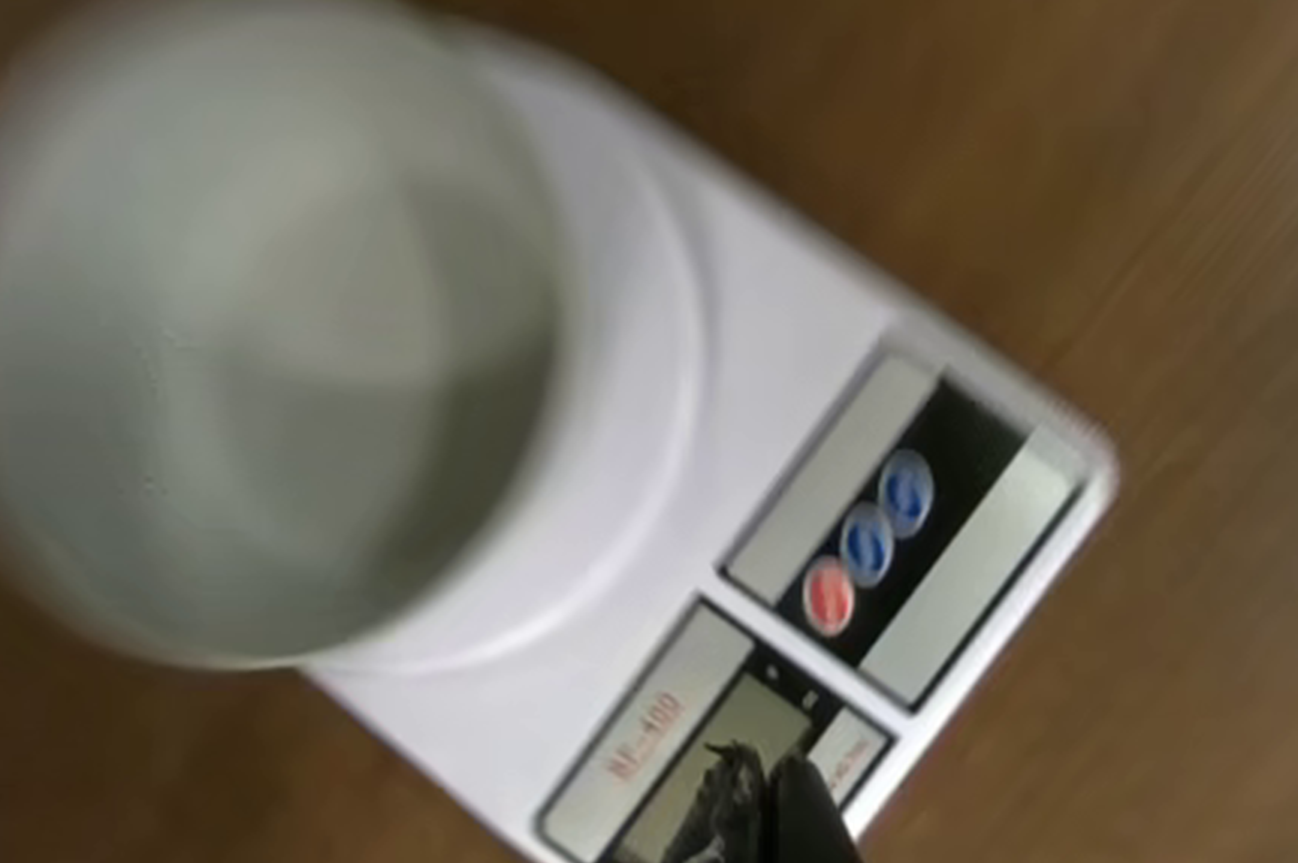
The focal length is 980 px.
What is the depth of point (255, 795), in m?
0.257
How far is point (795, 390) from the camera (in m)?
0.219
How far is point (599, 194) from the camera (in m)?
0.209
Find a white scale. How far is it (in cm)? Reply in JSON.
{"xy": [819, 502], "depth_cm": 21.9}
